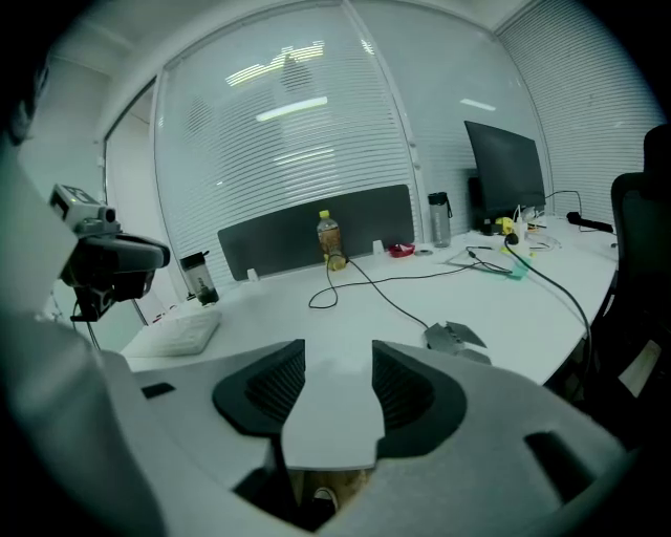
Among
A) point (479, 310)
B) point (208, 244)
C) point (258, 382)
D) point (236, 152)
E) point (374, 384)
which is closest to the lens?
point (258, 382)

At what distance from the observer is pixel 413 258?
19.66 inches

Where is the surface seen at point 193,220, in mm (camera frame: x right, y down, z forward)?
(-693, -208, 596)

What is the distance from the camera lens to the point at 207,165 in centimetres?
53.1

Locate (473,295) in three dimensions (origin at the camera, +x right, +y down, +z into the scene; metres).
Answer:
(0.264, 0.061, 0.246)

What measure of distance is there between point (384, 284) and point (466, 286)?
186 mm

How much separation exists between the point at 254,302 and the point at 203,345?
19.5cm

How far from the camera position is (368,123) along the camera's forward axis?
50.9 centimetres

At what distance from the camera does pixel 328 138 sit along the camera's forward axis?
53.0 cm

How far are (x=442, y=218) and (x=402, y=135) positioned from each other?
1.260 feet

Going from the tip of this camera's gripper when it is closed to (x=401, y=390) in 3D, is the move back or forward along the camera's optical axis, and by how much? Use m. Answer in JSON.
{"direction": "back", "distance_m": 0.036}

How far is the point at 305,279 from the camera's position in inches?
21.09

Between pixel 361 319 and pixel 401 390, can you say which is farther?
pixel 361 319

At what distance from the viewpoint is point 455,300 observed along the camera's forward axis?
252 millimetres

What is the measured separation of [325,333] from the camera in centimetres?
26.4

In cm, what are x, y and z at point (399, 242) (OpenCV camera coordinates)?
(25.5, -8.5, 60.9)

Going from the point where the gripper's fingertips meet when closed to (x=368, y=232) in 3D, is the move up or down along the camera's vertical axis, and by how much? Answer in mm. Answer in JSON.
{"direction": "up", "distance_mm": 175}

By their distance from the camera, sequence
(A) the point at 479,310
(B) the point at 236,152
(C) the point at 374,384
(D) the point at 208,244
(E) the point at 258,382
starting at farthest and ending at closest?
(D) the point at 208,244
(B) the point at 236,152
(A) the point at 479,310
(C) the point at 374,384
(E) the point at 258,382

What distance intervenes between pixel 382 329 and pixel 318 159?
2.036 ft

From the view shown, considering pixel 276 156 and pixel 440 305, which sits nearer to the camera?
pixel 440 305

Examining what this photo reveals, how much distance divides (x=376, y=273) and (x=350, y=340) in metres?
0.259

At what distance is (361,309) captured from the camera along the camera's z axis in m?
0.307

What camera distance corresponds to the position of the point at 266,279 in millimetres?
632

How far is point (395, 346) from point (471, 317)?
0.693ft

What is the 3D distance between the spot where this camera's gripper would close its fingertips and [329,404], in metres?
0.111

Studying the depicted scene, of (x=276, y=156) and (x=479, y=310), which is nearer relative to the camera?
(x=479, y=310)

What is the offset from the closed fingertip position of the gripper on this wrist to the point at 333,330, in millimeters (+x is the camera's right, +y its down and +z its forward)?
(2, 65, 158)
